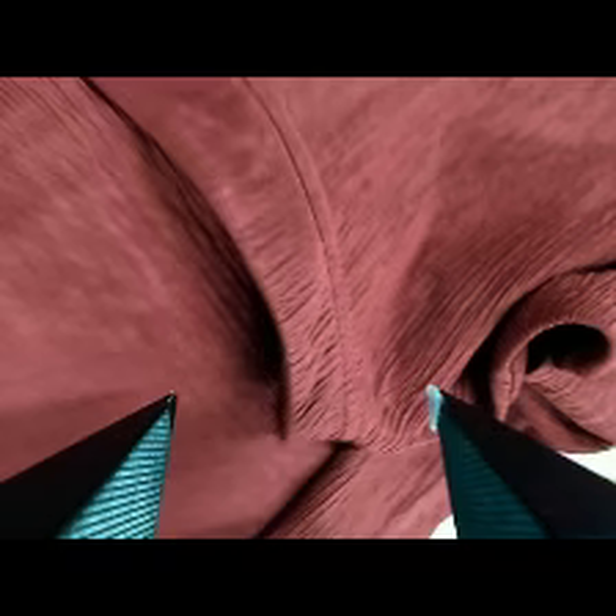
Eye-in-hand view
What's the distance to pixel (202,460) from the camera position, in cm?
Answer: about 22.1cm
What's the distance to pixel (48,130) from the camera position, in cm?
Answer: about 16.3cm
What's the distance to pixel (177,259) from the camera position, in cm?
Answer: about 19.0cm
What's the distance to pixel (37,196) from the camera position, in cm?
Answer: about 16.8cm
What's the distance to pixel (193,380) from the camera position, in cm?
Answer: about 20.8cm
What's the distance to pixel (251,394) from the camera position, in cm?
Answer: about 22.0cm
